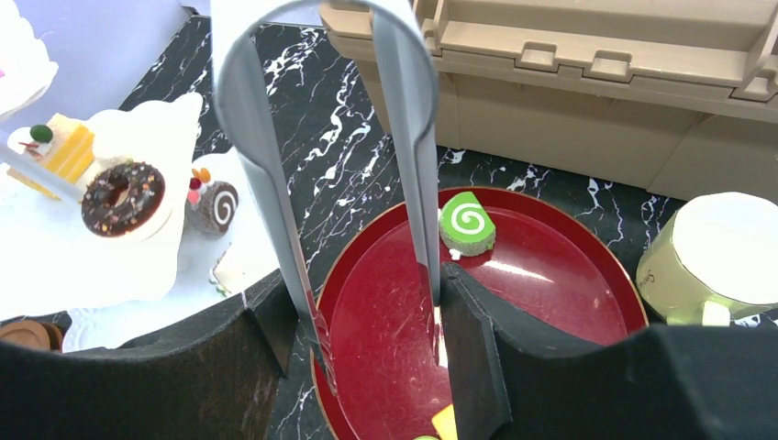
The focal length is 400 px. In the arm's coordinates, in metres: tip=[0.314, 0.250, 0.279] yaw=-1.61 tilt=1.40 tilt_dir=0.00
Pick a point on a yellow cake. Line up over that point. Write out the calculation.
Yellow cake: at (66, 158)
Spot straight below the gripper: (441, 376)
Error right in the image ≈ -0.276 m
Error up in the image ≈ 0.152 m
Image right, in the arm's axes = (cos(yaw), sin(yaw)) = (cos(-1.61), sin(-1.61)) = (-0.039, -0.999)
Image up, in the arm's axes = (-sin(yaw), cos(yaw)) = (0.999, -0.039)
Move = error right × image right + error up × image up = -0.276 × (-0.039, -0.999) + 0.152 × (0.999, -0.039) = (0.163, 0.270) m
Target = tip + move = (0.314, 0.250) + (0.163, 0.270) = (0.477, 0.520) m
Distance to move = √(0.163² + 0.270²) = 0.315 m
Lined up before the move (within 0.02 m)? 0.315 ≥ 0.02, so no
